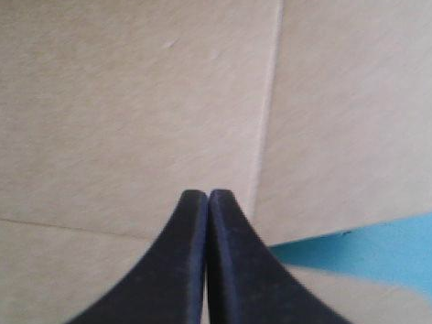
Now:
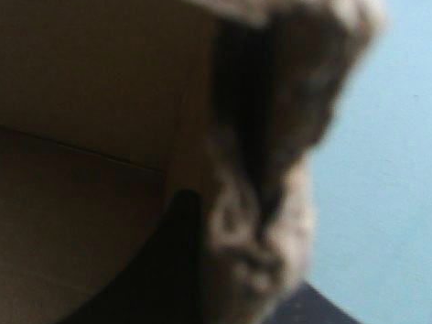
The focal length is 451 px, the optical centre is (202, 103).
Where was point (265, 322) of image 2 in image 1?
on the gripper
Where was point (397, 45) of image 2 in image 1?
out of view
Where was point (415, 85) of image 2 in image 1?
out of view
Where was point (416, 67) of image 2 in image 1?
out of view
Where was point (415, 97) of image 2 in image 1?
out of view
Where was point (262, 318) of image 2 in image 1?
on the gripper
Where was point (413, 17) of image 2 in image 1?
out of view
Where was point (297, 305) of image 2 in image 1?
on the gripper
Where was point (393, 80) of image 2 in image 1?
out of view
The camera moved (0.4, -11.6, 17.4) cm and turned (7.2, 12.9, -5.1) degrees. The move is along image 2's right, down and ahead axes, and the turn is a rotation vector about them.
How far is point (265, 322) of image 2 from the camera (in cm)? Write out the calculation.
Same point in image 1: it moves with the camera, so can't triangulate
Depth by eye ≈ 6.5 cm
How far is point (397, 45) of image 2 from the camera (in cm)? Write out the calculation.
Same point in image 1: out of view, so can't triangulate
Depth by eye ≈ 35.5 cm
